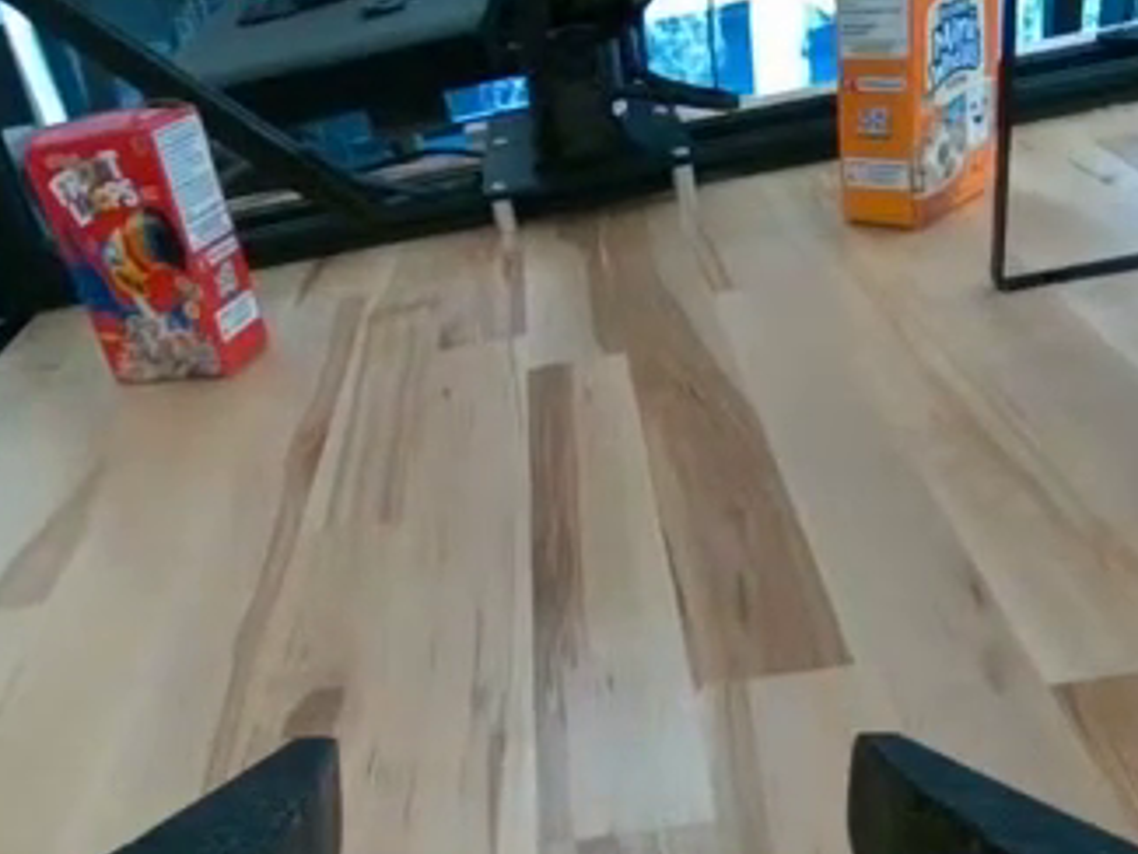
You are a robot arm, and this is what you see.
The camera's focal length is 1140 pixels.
### how wide would u say the red box at <124, 183> is
Use cm.
8.3

### Estimate the camera's range to the red box at <124, 183>. Use cm.
52.6

### how long the red box at <124, 183> is in cm?
12.6

